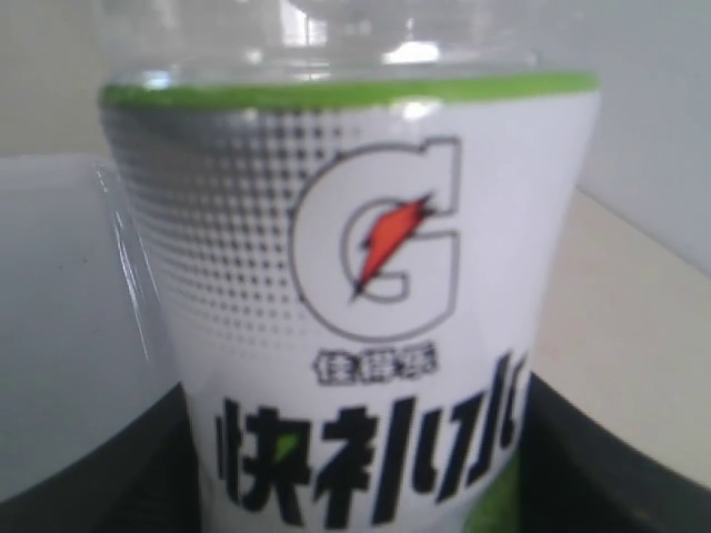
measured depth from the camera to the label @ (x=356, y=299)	57 millimeters
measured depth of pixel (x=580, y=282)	320 millimeters
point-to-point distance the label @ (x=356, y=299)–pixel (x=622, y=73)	363 millimeters
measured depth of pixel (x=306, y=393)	62 millimeters
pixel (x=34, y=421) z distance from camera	186 millimeters
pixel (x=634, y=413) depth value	245 millimeters
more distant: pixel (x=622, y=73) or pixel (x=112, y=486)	pixel (x=622, y=73)
